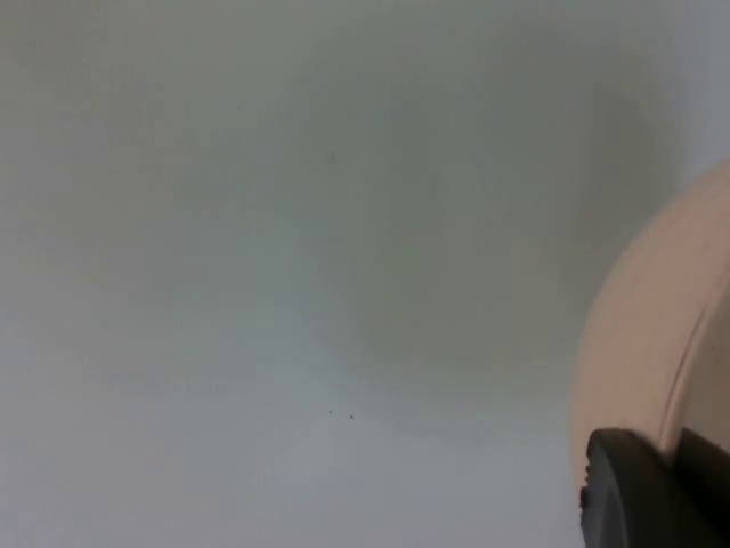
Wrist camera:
pixel (x=390, y=128) observed depth - 0.24m
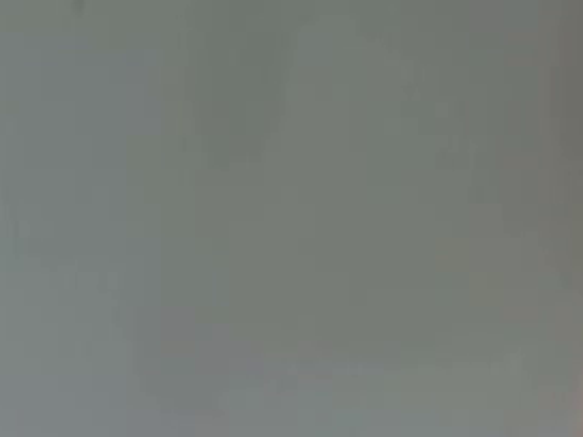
pixel (x=539, y=110) observed depth - 0.27m
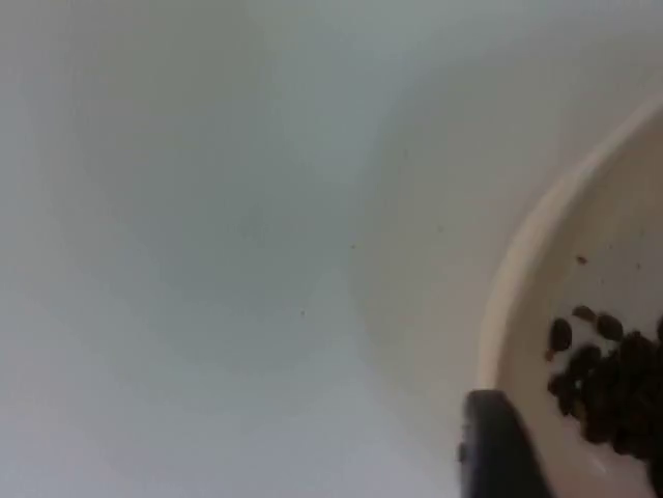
pixel (x=624, y=151) observed depth - 0.20m
